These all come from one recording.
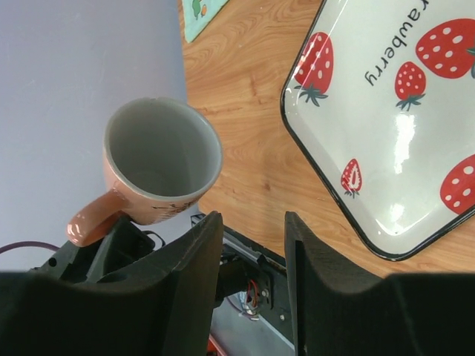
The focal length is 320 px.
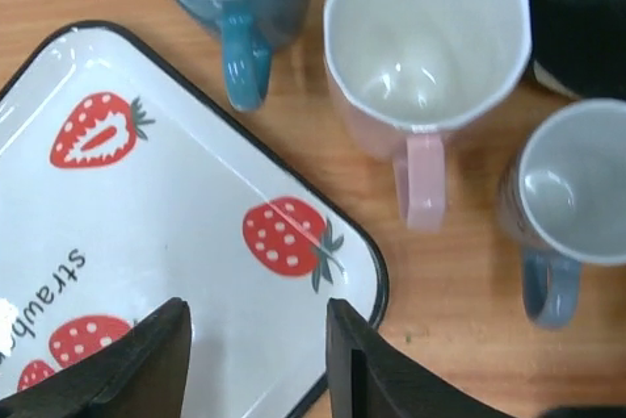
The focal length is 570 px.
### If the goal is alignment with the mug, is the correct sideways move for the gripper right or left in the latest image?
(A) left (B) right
B

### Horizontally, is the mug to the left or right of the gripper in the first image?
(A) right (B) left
B

